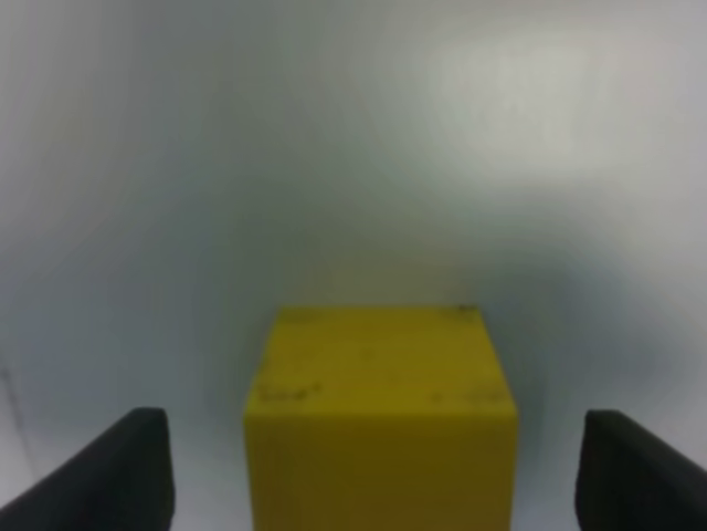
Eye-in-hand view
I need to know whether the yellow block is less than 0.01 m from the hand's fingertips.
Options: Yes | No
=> No
